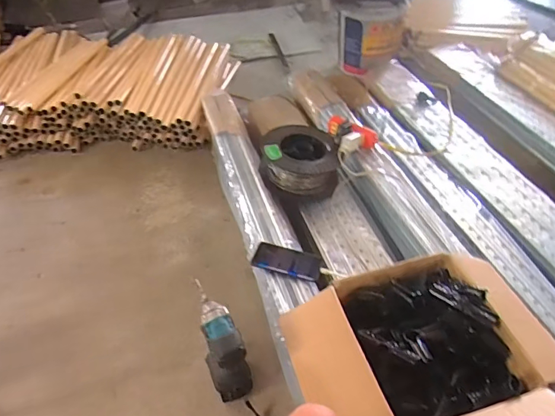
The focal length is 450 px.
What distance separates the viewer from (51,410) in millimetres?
987

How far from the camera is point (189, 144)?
5.191ft

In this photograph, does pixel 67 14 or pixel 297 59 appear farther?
pixel 67 14

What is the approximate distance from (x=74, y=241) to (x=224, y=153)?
531mm

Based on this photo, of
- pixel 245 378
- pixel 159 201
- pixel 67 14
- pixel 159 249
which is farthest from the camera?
pixel 67 14

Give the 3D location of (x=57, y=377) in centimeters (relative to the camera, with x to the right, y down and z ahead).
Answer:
(-50.7, 39.2, 103.7)

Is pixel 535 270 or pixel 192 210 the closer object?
pixel 535 270

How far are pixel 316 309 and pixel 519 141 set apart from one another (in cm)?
109.6

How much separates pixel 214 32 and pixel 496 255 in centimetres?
167.9

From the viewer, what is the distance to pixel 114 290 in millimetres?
1200

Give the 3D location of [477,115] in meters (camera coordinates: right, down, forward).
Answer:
(0.758, -0.351, 1.701)

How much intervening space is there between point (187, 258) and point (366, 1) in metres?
1.154

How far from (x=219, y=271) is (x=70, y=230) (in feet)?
1.719

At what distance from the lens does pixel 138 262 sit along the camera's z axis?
4.167ft

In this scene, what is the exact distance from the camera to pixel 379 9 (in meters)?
1.667

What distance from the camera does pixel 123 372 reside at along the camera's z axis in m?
1.044

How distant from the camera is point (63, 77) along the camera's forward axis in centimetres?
180.5

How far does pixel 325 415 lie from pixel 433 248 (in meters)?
0.657

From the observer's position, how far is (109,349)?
1078 millimetres

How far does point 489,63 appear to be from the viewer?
1.737 metres

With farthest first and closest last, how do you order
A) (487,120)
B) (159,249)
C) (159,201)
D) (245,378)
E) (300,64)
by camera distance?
(300,64) → (487,120) → (159,201) → (159,249) → (245,378)

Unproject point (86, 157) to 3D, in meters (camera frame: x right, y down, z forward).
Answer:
(-0.689, -0.183, 1.619)

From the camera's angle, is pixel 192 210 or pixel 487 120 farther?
pixel 487 120
